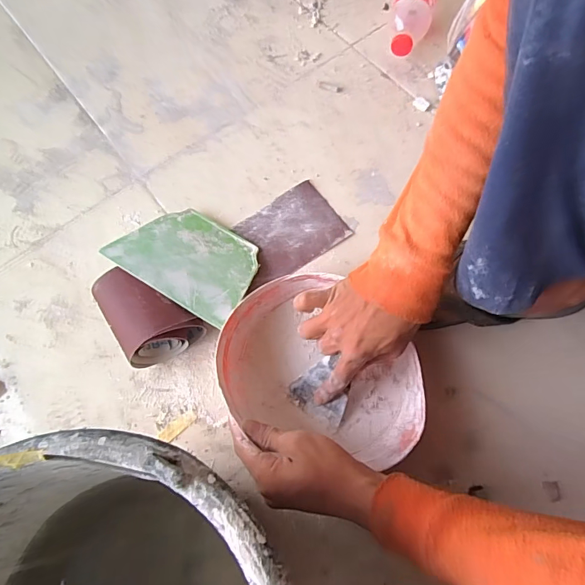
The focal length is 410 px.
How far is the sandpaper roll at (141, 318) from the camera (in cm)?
47.5
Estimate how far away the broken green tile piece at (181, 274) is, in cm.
49.8
